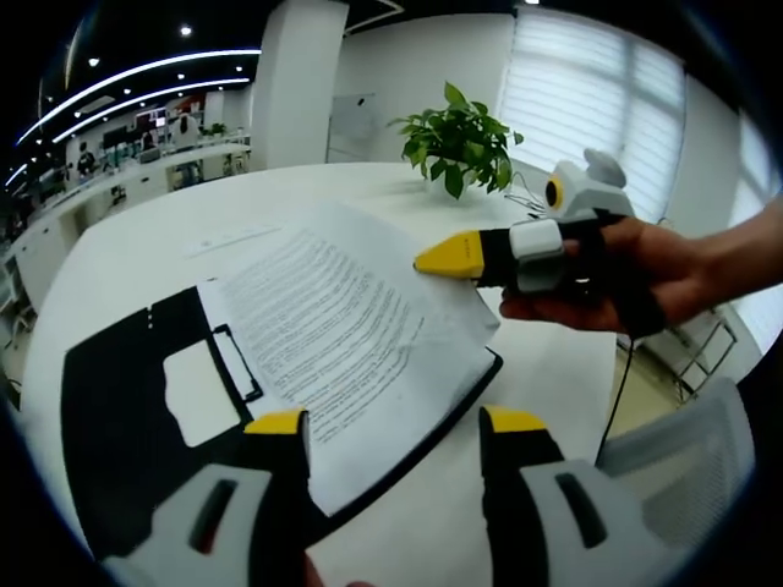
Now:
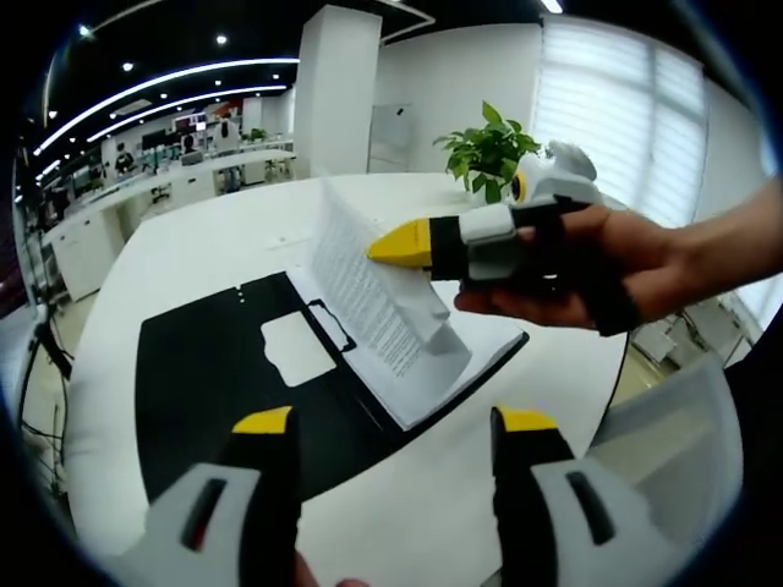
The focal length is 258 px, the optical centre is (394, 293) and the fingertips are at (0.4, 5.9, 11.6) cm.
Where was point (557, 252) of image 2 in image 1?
[596, 264]
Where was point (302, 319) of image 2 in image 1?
[207, 352]
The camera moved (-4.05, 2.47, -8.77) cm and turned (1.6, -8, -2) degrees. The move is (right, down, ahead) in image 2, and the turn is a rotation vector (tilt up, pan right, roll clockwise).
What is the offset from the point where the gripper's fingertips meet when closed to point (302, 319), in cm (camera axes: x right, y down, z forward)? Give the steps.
In image 1: (207, 352)
Lens distortion: too large to triangulate
Estimated depth ≈ 31.1 cm
Right of the camera ≈ -11.6 cm
Down from the camera ≈ 3.3 cm
Offset = (right, down, depth) - fingertips = (-11.6, 3.3, 31.1) - (0.4, 5.9, 11.6) = (-12.0, -2.6, 19.5) cm
Would the fingertips close on that exact spot? no
